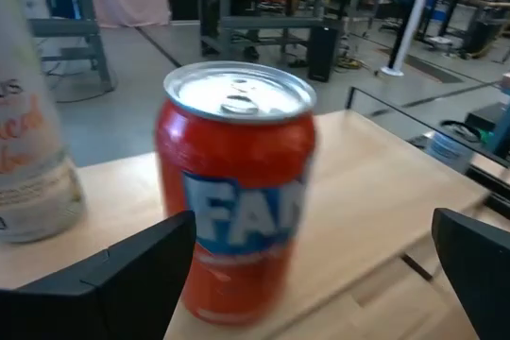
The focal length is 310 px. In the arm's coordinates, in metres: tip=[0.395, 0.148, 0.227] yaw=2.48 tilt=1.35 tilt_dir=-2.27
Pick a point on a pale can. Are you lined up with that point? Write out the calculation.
Pale can: at (24, 142)
Going straight down, the gripper lands: below the picture
Gap right in the picture ≈ -0.148 m
Gap up in the picture ≈ 0.063 m
Picture right, in the arm's axes = (cos(yaw), sin(yaw)) = (cos(2.48), sin(2.48)) = (-0.789, 0.614)
Picture up, in the arm's axes = (-sin(yaw), cos(yaw)) = (-0.614, -0.789)
Move = gap right * picture right + gap up * picture up = -0.148 * (-0.789, 0.614) + 0.063 * (-0.614, -0.789) = (0.078, -0.141) m
Goal = tip + move = (0.395, 0.148) + (0.078, -0.141) = (0.473, 0.007) m
Length of the move = sqrt(0.078^2 + (-0.141)^2) = 0.161 m
Lined up (within 0.02 m)? 0.161 >= 0.02, so no
